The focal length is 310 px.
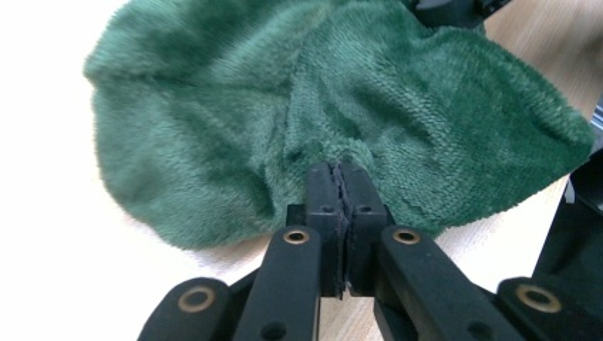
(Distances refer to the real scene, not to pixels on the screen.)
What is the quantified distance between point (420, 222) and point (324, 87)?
0.055m

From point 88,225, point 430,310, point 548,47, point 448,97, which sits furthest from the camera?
point 548,47

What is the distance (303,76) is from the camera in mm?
111

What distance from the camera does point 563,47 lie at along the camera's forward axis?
0.207 meters

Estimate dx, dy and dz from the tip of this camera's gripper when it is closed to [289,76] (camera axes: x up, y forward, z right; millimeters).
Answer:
(43, 3, -14)

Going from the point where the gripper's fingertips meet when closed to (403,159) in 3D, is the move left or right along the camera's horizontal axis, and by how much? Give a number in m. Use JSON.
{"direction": "right", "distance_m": 0.022}

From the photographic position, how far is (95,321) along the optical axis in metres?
0.118

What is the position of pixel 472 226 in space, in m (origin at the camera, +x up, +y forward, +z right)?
(-0.028, 0.154, 0.086)

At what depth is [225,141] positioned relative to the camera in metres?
0.117

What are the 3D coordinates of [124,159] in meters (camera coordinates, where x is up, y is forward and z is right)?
(0.003, 0.089, -0.051)

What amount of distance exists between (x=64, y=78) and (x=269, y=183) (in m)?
0.127

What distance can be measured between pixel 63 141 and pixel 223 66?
8.8cm

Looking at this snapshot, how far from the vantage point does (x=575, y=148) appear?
0.089m

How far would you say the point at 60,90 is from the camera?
0.150m

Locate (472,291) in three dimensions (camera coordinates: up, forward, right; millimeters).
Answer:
(-21, 52, 29)

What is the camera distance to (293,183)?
10.2 centimetres

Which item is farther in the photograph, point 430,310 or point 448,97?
point 448,97

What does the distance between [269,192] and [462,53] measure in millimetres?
77

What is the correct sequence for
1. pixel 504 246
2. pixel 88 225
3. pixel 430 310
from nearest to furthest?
pixel 430 310
pixel 88 225
pixel 504 246

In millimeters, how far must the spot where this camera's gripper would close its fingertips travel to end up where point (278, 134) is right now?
28

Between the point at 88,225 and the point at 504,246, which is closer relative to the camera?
the point at 88,225

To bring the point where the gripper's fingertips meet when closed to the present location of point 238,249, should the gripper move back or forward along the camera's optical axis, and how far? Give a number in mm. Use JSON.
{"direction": "forward", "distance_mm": 19}

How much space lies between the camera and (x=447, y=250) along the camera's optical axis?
0.485 feet

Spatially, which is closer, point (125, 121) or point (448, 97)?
point (125, 121)

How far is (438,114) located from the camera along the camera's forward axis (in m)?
0.108

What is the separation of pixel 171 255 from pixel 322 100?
0.090 meters

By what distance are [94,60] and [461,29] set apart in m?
0.117
